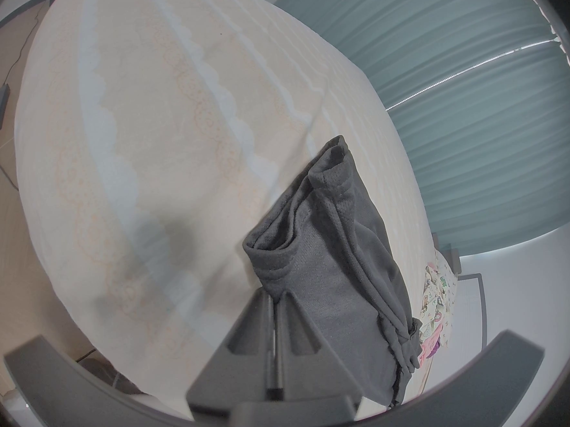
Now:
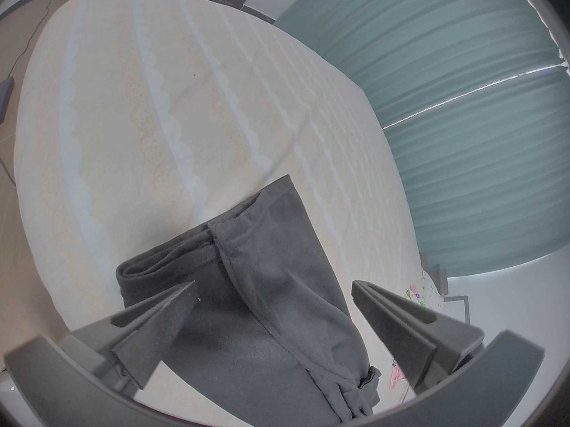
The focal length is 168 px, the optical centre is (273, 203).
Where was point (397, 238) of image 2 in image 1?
[414, 213]
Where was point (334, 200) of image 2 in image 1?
[362, 165]
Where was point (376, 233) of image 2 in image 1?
[399, 205]
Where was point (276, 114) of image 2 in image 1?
[301, 78]
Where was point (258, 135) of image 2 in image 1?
[290, 92]
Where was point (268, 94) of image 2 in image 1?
[290, 60]
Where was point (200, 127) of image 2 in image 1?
[236, 76]
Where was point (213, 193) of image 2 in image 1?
[260, 138]
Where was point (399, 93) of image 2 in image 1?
[398, 74]
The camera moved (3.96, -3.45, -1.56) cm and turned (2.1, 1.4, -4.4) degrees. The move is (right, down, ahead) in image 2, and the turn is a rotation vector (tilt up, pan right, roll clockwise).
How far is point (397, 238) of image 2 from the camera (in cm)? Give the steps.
Match in image 1: (414, 213)
Lens distortion: too large to triangulate
Estimated depth ~ 52.8 cm
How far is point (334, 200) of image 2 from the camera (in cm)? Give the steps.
Match in image 1: (362, 165)
Lens distortion: too large to triangulate
Estimated depth ~ 25.6 cm
